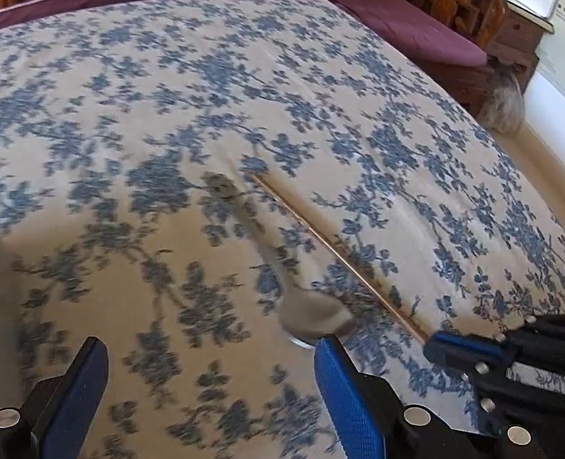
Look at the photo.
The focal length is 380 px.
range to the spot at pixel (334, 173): 32.3 centimetres
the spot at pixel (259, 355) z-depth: 21.1 centimetres
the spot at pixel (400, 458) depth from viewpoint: 7.2 centimetres
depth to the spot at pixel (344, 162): 33.6 centimetres
